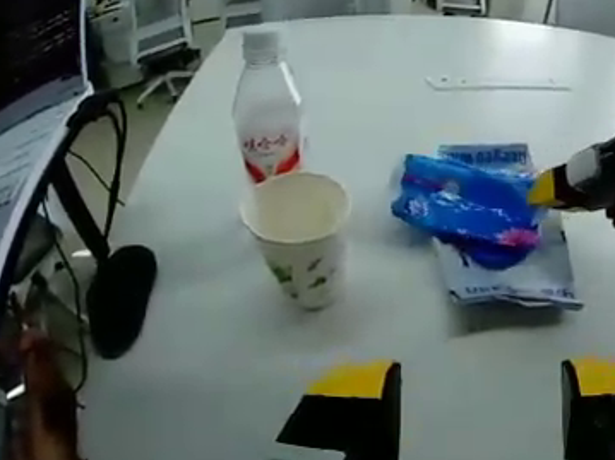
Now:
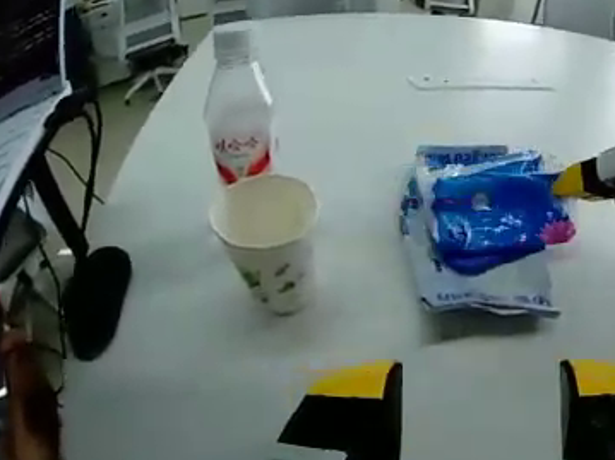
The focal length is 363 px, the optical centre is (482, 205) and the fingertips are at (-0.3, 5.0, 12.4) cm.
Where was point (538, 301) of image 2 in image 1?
[562, 293]
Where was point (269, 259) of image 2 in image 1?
[302, 253]
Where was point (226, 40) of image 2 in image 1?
[256, 40]
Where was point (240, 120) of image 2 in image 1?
[270, 119]
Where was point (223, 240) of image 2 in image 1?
[255, 235]
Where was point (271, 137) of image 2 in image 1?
[300, 136]
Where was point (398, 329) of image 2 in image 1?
[426, 322]
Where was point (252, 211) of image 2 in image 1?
[282, 208]
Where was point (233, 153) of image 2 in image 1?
[262, 151]
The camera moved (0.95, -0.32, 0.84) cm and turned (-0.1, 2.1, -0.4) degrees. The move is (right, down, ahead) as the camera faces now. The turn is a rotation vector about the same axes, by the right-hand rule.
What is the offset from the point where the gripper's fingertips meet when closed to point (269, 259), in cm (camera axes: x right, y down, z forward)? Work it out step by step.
Match in image 1: (302, 253)
Lens distortion: too large to triangulate
Estimated depth ~ 17.8 cm
Right of the camera ~ -12.0 cm
Down from the camera ~ 3.0 cm
From the fingertips = (right, down, depth) - fingertips = (-12.0, 3.0, 17.8) - (-0.3, 5.0, 12.4) = (-11.7, -2.0, 5.4) cm
Is that point where the fingertips would close? no
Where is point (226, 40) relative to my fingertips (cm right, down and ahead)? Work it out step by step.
Match in image 1: (256, 40)
Lens distortion: too large to triangulate
Estimated depth ~ 16.4 cm
Right of the camera ~ -15.7 cm
Down from the camera ~ -10.2 cm
From the fingertips = (right, down, depth) - fingertips = (-15.7, -10.2, 16.4) - (-0.3, 5.0, 12.4) = (-15.4, -15.2, 4.0) cm
Is that point where the fingertips would close? no
